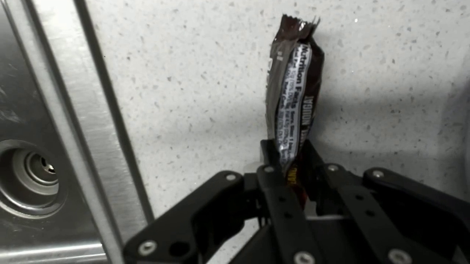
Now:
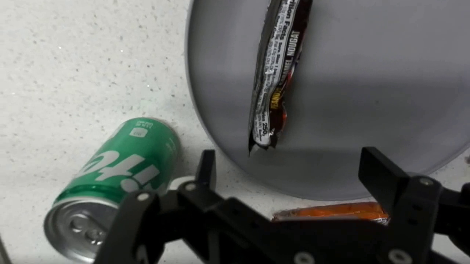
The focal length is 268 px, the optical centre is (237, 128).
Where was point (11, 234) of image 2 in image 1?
out of view
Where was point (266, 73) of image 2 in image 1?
moved
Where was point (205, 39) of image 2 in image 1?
out of view
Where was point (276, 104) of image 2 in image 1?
moved
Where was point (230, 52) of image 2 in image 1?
out of view
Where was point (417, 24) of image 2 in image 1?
out of view
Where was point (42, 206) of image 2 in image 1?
out of view
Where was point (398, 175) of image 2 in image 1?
on the gripper
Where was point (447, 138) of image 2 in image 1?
out of view
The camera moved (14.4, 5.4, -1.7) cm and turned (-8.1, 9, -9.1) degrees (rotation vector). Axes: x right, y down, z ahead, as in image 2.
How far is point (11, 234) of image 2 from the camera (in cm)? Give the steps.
Match in image 1: out of view, so can't triangulate
Depth ≈ 28.5 cm
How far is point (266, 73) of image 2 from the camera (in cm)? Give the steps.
Match in image 1: it moved, so can't triangulate
Depth ≈ 18.7 cm
